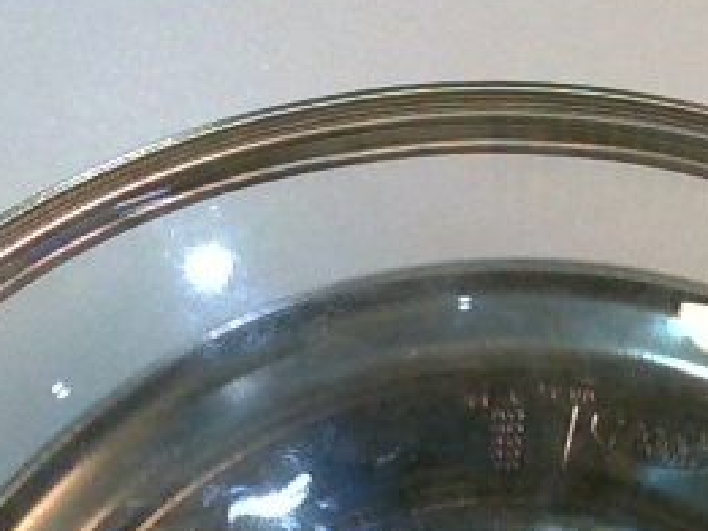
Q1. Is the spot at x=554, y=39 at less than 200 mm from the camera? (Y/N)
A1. N

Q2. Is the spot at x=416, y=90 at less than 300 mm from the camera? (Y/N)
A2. Y

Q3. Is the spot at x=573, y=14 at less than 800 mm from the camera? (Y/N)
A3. Y

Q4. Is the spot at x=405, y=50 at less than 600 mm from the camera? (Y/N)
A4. Y

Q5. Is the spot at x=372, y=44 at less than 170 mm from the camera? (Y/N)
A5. N

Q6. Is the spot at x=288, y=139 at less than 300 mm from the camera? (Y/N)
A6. Y

